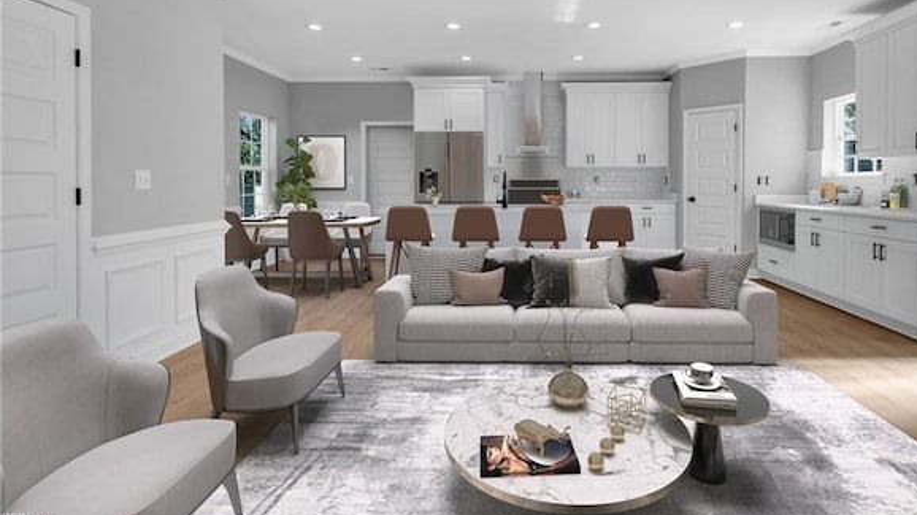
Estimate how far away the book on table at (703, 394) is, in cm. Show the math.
Edges: (676, 391), (736, 396)
Real span ≈ 24.3 cm
Apparent span = √((736 - 676)² + (396 - 391)²) = 60 px
Focal length ≈ 490 px
Distance from the camera = focal length · real span / apparent span = 490 · 24.3 / 60 = 198.4 cm
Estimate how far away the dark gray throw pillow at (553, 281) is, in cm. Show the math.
Edges: (550, 257), (550, 307)
Real span ≈ 35.7 cm
Apparent span = 307 - 257 = 50 px
Distance from the camera = focal length · real span / apparent span = 490 · 35.7 / 50 = 349.9 cm
